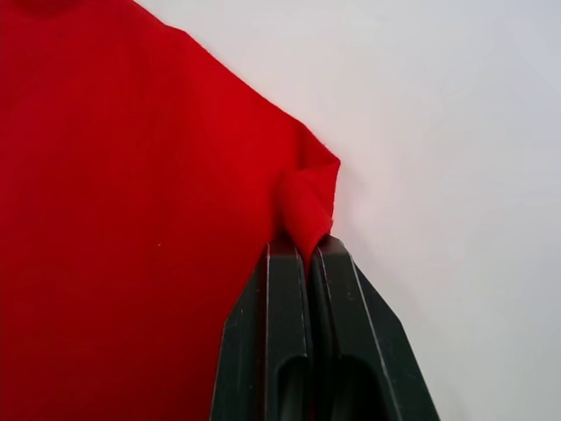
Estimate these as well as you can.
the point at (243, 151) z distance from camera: 114 mm
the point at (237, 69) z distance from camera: 131 mm
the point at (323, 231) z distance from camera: 88 mm
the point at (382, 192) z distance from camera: 108 mm
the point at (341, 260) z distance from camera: 71 mm
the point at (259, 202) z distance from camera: 105 mm
